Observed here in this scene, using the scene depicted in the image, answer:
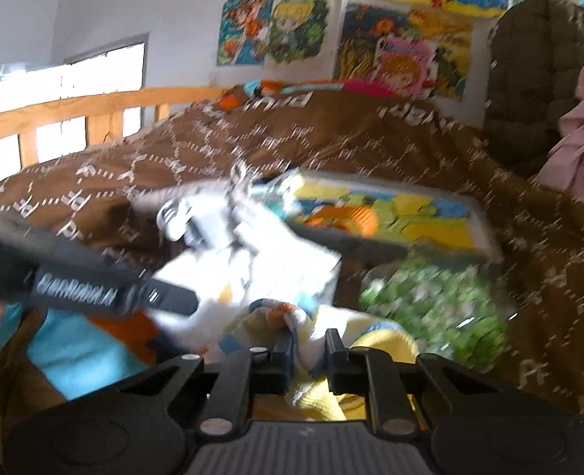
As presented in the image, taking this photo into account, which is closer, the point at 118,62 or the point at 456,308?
the point at 456,308

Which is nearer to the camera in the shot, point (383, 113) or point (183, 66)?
point (383, 113)

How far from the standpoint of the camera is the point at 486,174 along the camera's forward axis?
49.3 centimetres

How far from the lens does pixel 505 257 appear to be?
0.347m

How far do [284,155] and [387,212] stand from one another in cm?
27.6

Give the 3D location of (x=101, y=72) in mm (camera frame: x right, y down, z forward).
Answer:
(-1248, -1097, 1546)

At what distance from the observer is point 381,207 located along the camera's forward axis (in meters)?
0.514

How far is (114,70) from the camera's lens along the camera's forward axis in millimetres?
1496

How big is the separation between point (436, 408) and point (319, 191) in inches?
20.91

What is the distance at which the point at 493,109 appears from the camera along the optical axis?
2.431 ft

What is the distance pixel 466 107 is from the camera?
1.010 m

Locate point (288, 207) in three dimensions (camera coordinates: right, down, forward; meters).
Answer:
(-0.005, -0.041, 0.426)

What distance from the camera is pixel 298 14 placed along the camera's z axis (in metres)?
1.073

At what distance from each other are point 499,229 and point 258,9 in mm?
1309

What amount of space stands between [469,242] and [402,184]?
0.183 metres

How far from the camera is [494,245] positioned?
0.339 meters

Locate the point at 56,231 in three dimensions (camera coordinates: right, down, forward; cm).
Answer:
(-27.7, -1.3, 28.9)

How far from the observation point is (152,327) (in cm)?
22.0

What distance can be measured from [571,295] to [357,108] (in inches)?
25.88

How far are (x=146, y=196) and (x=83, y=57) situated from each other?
6.898 ft

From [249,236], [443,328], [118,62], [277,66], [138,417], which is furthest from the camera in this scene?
[118,62]

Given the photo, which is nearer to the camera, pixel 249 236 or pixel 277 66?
pixel 249 236

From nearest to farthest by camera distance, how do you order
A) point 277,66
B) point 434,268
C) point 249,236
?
point 249,236, point 434,268, point 277,66
